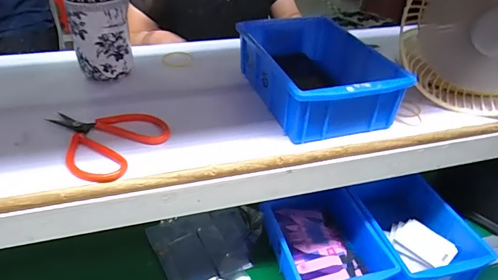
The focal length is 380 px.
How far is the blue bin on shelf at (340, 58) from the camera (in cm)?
45.2
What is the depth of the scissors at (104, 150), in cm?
37.9
